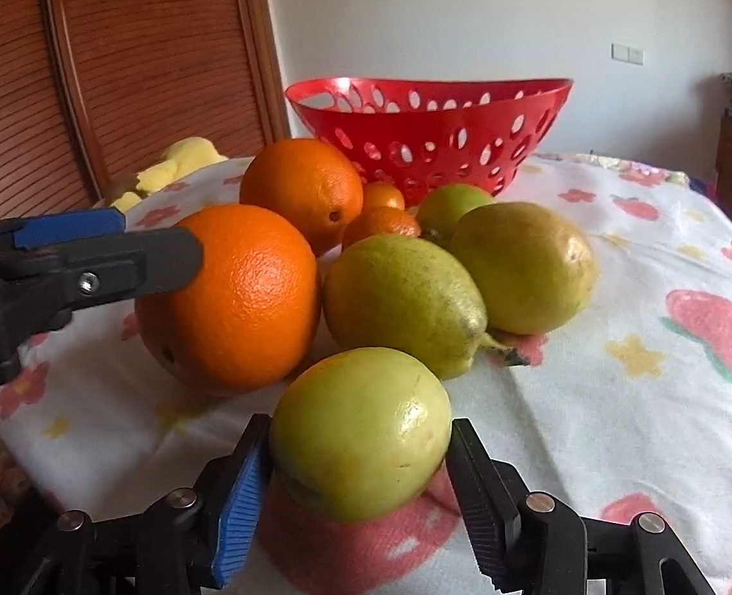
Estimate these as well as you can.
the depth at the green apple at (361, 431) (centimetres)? 8.5 centimetres
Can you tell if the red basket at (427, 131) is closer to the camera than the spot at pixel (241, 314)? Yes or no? No
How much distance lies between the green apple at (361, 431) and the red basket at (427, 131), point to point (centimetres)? 19.7 centimetres
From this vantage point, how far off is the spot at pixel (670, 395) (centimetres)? 13.4 centimetres
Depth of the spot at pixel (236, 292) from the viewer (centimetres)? 12.8 centimetres
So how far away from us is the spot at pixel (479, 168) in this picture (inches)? 10.2 inches
